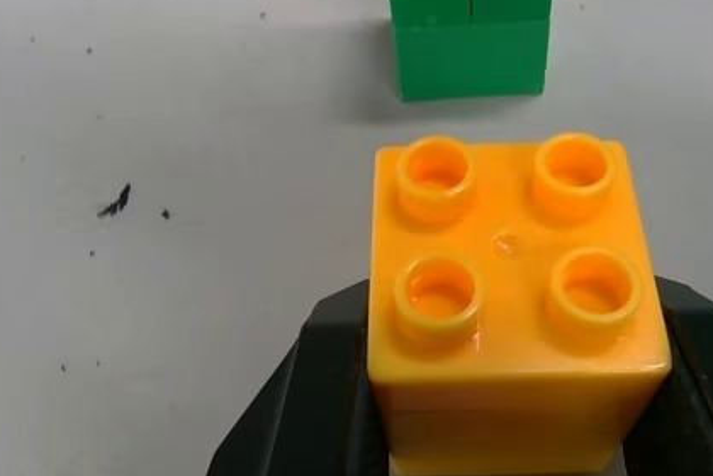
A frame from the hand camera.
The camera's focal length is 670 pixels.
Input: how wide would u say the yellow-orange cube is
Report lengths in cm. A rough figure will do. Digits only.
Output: 3
